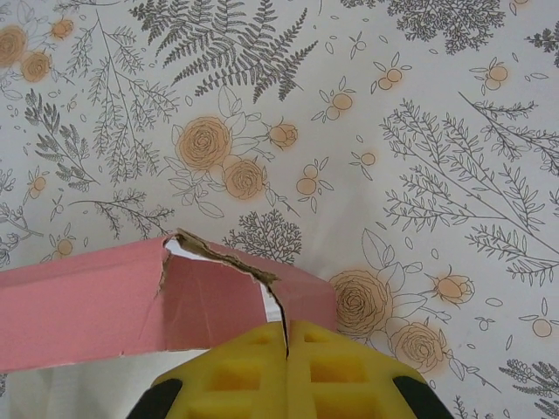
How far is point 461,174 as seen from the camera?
202 mm

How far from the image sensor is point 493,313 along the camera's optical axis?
0.19 m

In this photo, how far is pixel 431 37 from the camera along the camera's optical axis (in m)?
0.22

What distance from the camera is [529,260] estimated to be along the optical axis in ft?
0.61

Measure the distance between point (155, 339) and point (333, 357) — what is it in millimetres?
42

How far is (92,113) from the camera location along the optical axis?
0.27m

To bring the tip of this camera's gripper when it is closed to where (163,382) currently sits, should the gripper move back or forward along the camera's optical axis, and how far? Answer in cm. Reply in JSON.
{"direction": "back", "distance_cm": 3.1}

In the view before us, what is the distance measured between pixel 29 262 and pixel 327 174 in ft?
0.76

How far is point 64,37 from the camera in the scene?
0.28 metres

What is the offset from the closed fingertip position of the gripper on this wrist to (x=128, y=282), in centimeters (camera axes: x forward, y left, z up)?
(-0.9, 3.9, 1.7)

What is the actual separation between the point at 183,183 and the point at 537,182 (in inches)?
8.66

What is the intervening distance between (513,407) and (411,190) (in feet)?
0.42

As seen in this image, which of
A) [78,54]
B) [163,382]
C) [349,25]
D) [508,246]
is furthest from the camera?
[78,54]

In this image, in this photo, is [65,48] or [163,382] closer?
[163,382]

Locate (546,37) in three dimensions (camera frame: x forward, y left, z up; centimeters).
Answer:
(20.5, -16.1, 10.4)

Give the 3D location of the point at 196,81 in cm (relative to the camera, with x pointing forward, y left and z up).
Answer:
(25.1, 6.3, 9.4)

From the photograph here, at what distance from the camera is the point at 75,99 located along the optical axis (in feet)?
0.89

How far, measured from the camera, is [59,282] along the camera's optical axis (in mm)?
88

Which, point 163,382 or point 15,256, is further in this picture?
point 15,256

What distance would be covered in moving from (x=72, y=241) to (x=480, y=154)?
0.28 metres

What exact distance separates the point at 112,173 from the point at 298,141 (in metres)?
0.14

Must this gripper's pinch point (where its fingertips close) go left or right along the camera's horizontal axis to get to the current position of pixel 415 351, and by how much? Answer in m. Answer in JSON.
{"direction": "right", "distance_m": 0.074}

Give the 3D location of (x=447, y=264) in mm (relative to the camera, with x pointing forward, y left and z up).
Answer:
(196, -96, -32)

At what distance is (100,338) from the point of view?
8.2 cm

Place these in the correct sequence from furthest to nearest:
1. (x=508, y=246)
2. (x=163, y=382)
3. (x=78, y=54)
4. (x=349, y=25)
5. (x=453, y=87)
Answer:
(x=78, y=54) → (x=349, y=25) → (x=453, y=87) → (x=508, y=246) → (x=163, y=382)

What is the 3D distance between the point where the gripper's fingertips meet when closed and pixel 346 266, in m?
0.12
